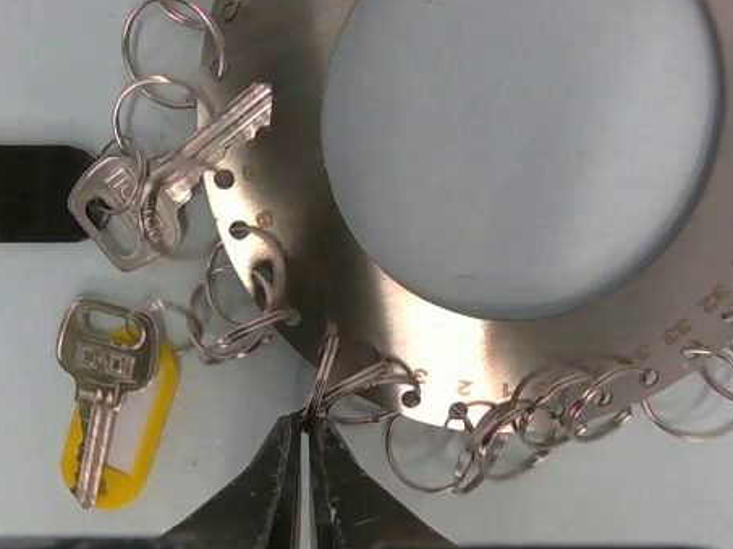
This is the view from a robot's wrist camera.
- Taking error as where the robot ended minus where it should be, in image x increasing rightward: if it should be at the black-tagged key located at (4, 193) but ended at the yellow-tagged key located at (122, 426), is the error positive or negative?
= positive
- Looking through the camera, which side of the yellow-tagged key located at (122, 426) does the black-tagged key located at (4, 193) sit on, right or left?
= left
